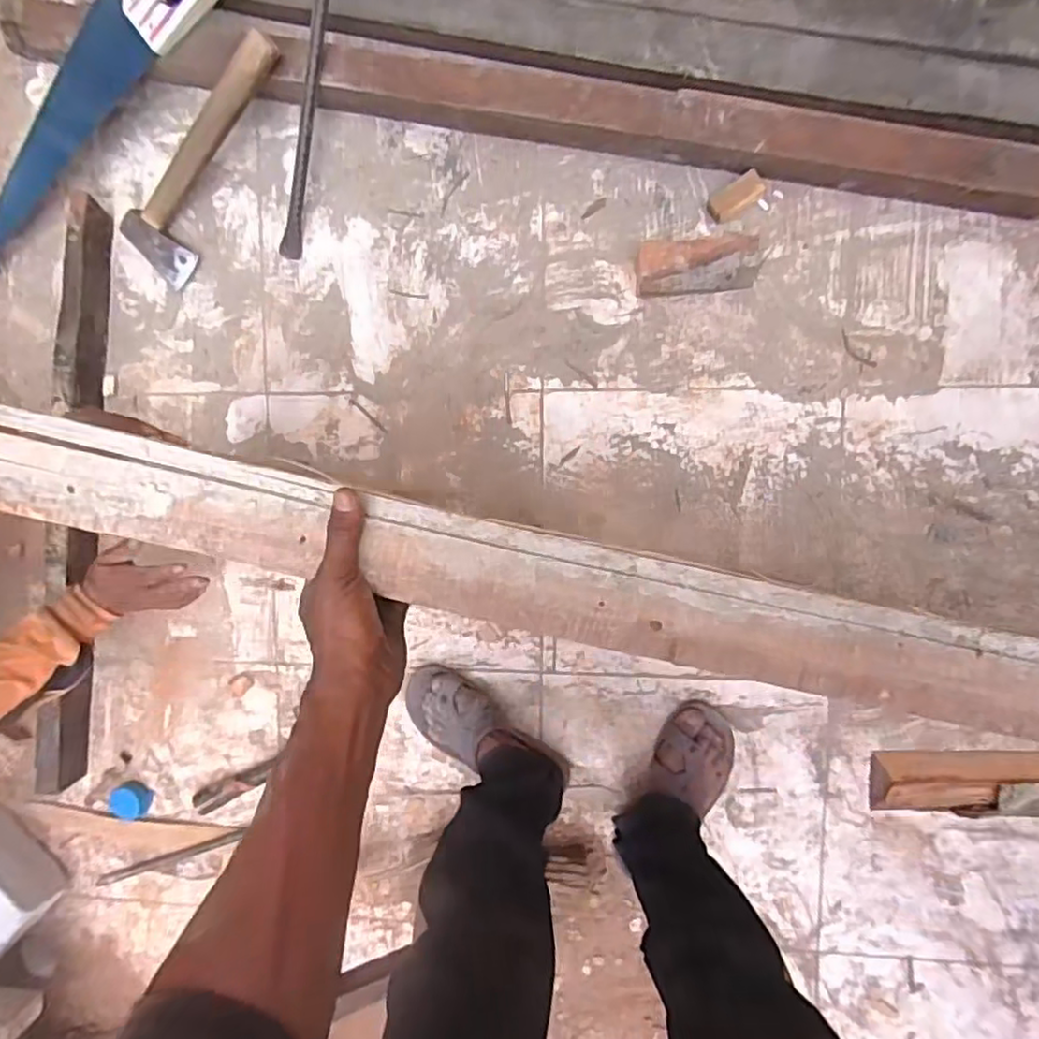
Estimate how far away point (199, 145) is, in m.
0.85
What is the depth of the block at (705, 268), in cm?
84.3
